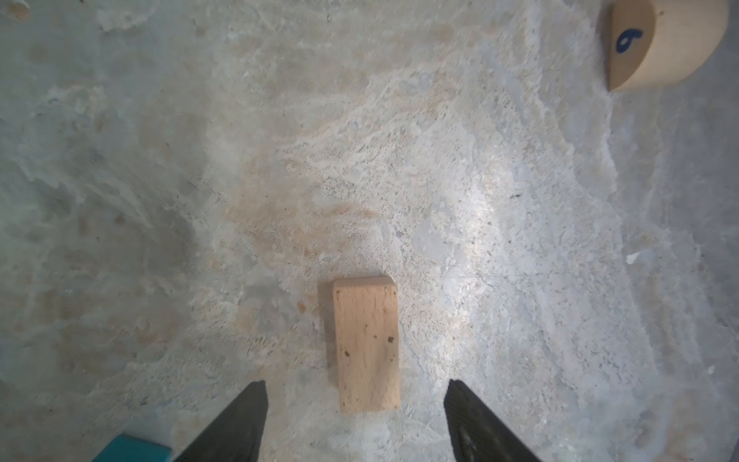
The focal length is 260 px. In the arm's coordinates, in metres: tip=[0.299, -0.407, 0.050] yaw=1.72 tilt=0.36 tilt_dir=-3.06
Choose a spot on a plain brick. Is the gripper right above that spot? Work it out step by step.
Plain brick: pixel (367, 343)
Where the gripper would land: (353, 355)
Offset right in the picture ≈ 0.007 m
Offset up in the picture ≈ 0.005 m
Picture right, in the arm's axes = (cos(yaw), sin(yaw)) = (cos(1.72), sin(1.72)) = (-0.149, 0.989)
Picture up, in the arm's axes = (-sin(yaw), cos(yaw)) = (-0.989, -0.149)
Move = offset right × picture right + offset up × picture up = 0.007 × (-0.149, 0.989) + 0.005 × (-0.989, -0.149) = (-0.006, 0.006) m
New position = tip + move = (0.299, -0.407) + (-0.006, 0.006) = (0.293, -0.401) m
Distance to move = √((-0.006)² + 0.006²) = 0.008 m
Lined up (within 0.02 m)? 0.008 < 0.02, so yes
